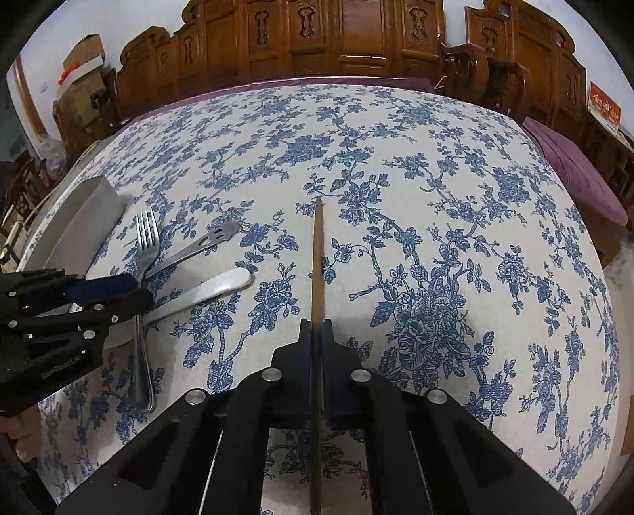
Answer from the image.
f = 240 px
Give me the range from the camera to the fork seen at (144, 252). Measure in centimeters. -> 18.5
Give me the range from the camera to the brown chopstick seen at (317, 257). Measure in centimeters. -> 16.0
Give me the range from the camera to the point at (273, 105). Measure in centimeters. -> 34.2
Give me the range from the camera to the point at (339, 85). Measure in centimeters. -> 38.6
Give me the range from the camera to the point at (484, 411). Measure in centimeters. -> 9.4
Give me the range from the camera to the point at (505, 164). Measure in centimeters. -> 21.1
